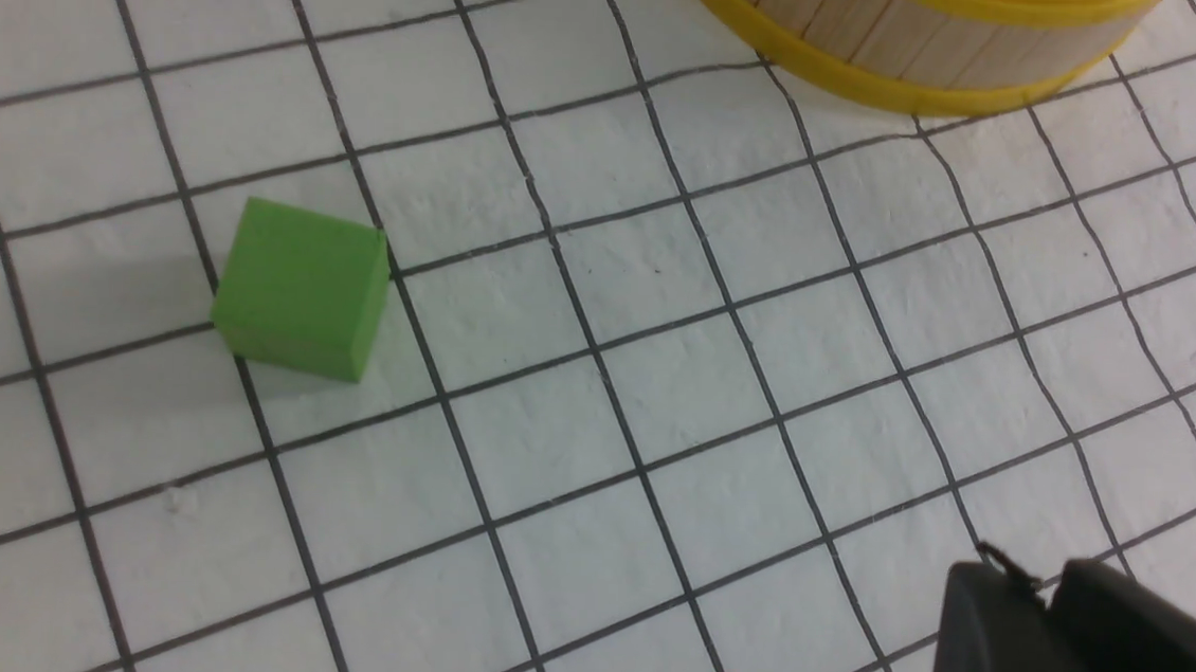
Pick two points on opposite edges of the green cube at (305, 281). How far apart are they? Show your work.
Physical size ≈ 4.3 cm
Edge pixels: (283, 366), (323, 214)
Size in the image = √((323 - 283)² + (366 - 214)²) = 157 px
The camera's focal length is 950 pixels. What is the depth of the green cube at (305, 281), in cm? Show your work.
Distance from the camera = focal length × physical size / size in the image = 950 × 4.3 / 157 = 26.0 cm
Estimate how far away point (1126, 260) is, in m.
0.369
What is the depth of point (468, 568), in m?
0.267
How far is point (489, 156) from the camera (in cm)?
30.2
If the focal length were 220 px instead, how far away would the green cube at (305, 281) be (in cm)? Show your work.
Distance from the camera = focal length × physical size / size in the image = 220 × 4.3 / 157 = 6.0 cm
